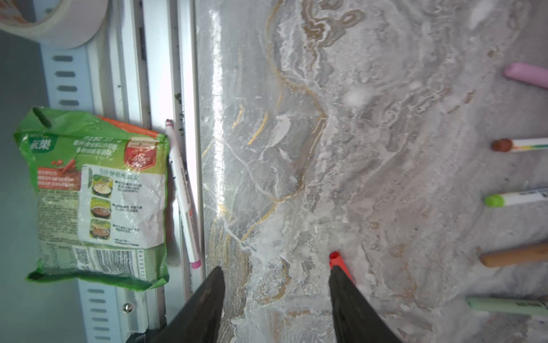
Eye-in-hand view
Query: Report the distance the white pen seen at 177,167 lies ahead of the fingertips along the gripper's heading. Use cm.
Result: 8.9 cm
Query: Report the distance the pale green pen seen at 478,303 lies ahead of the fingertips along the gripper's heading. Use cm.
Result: 5.0 cm
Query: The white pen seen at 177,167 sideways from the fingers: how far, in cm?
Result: left 8.6 cm
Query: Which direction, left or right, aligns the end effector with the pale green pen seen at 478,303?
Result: right
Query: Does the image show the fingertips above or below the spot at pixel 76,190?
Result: below
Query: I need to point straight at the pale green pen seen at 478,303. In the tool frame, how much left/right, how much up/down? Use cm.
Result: right 19.5 cm, down 10.2 cm
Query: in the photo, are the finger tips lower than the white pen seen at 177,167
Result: yes
